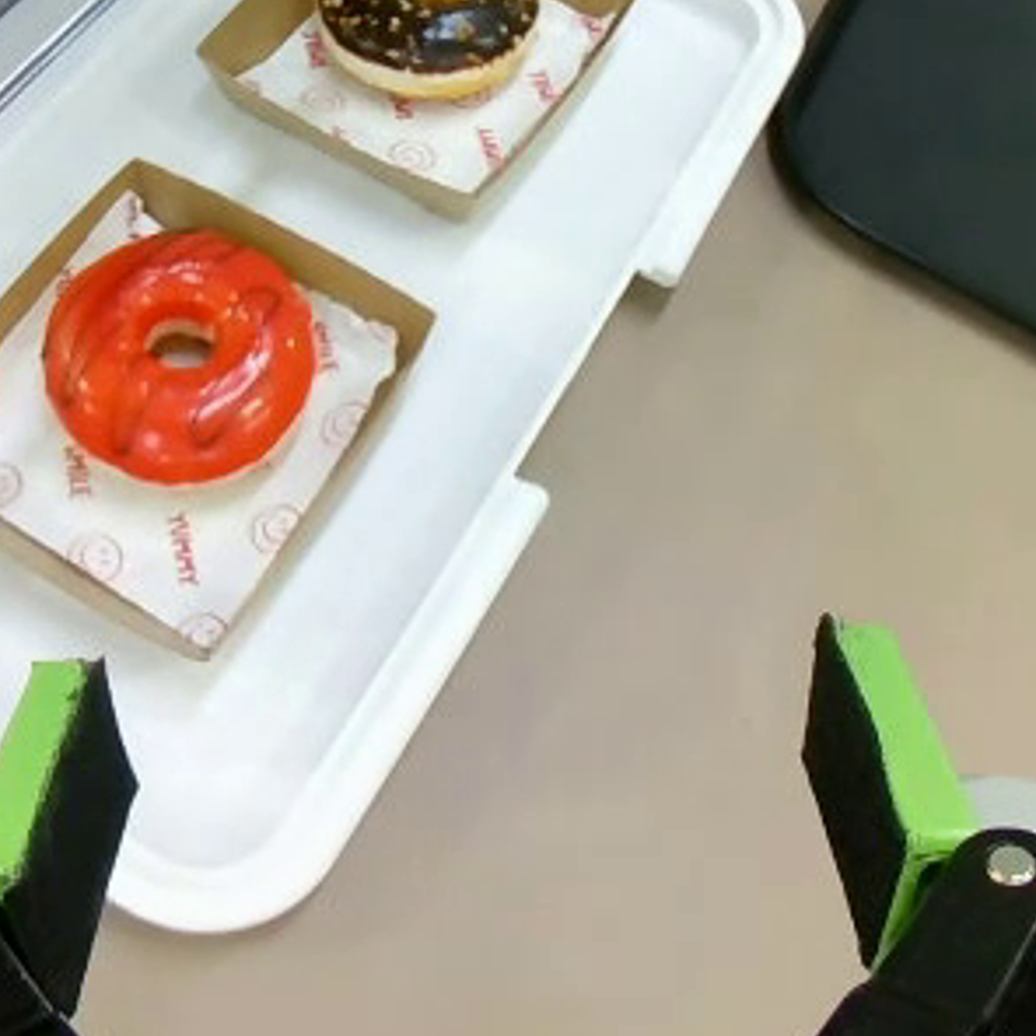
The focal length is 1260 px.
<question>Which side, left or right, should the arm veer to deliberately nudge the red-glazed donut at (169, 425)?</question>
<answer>left</answer>
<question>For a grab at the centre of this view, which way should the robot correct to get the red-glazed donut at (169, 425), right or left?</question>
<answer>left</answer>
